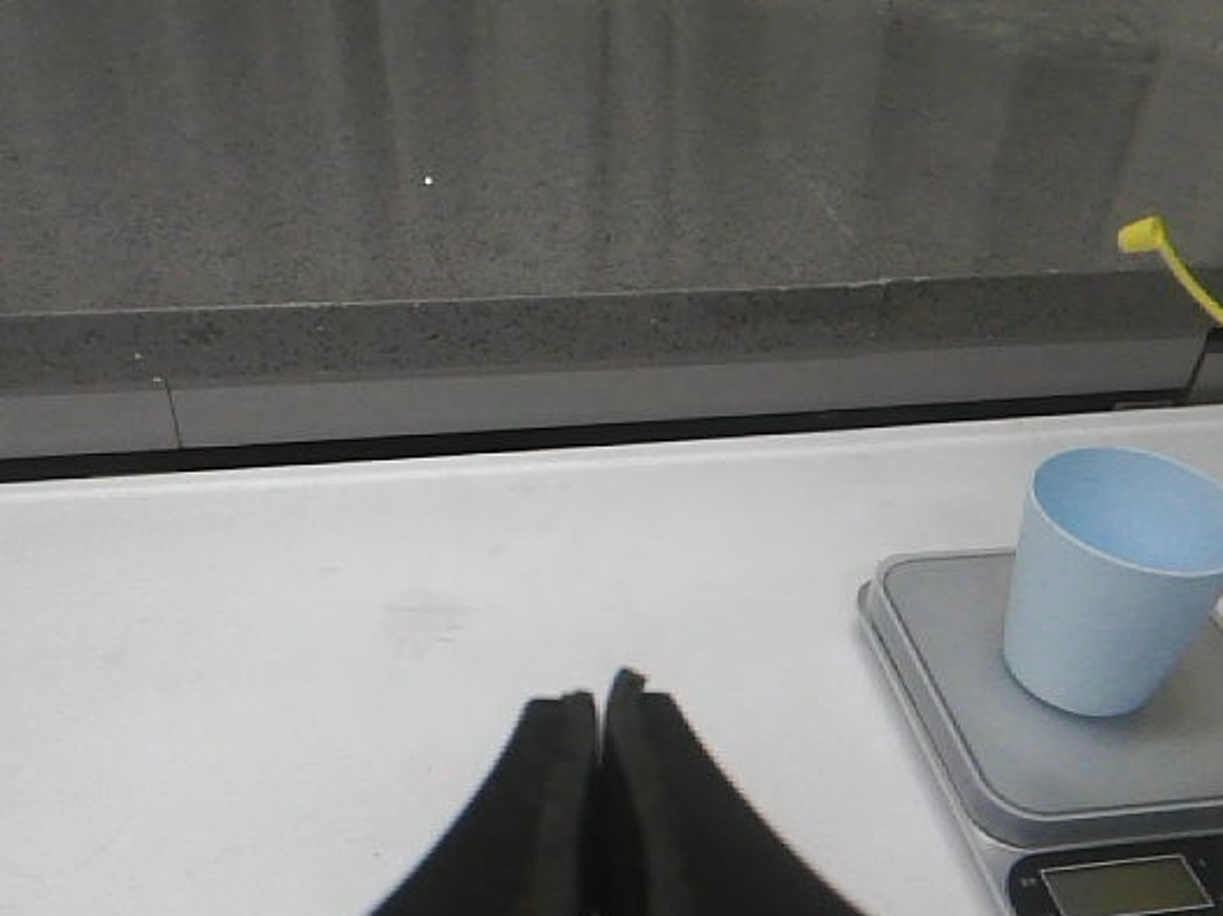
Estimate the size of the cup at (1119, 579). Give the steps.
Actual size ~ 10.1 cm
Edges: (1075, 713), (1160, 457)
Size in pixels = sqrt((1160 - 1075)**2 + (713 - 457)**2) = 270 px
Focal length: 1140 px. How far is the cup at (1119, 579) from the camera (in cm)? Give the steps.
Distance from the camera = focal length * actual size / size in pixels = 1140 * 10.1 / 270 = 42.6 cm
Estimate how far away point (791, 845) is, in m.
0.428
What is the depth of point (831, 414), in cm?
67.1
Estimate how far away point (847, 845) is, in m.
0.430
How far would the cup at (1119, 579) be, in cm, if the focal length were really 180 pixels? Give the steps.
Distance from the camera = focal length * actual size / size in pixels = 180 * 10.1 / 270 = 6.7 cm
